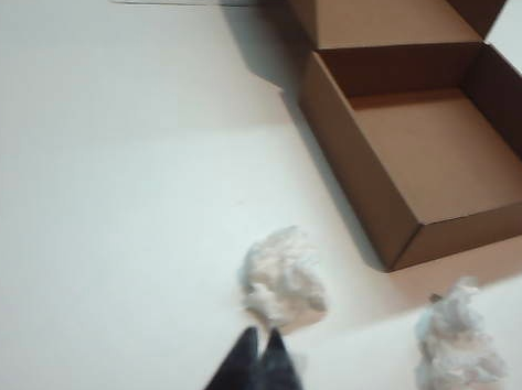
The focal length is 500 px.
> Along the gripper's pointing direction, would the box at (451, 156) lie beyond a 0.15 metres advance?
Yes
> How far to the side of the end effector does the box at (451, 156) lie? Measure in metres. Leave out the unit. Use signs: + is right.
0.138
